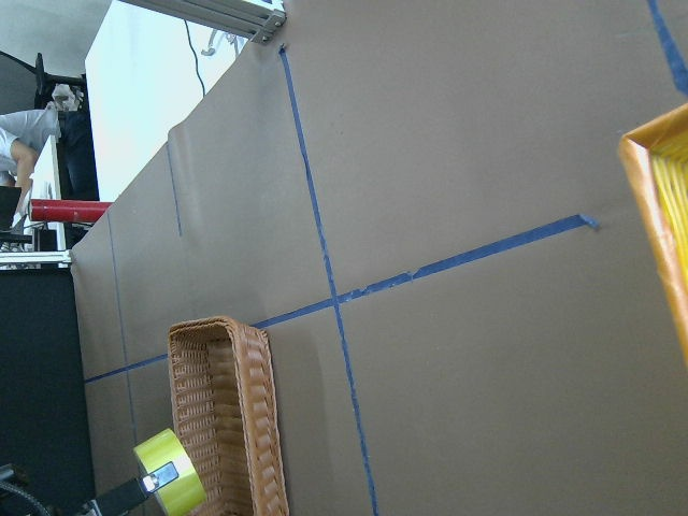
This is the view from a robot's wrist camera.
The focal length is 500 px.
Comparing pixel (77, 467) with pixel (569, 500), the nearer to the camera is pixel (569, 500).
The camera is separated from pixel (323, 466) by 62.9 cm.
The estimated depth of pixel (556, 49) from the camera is 39.3 cm.
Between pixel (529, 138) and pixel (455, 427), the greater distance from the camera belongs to pixel (455, 427).
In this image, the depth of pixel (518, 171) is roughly 42.0 cm.
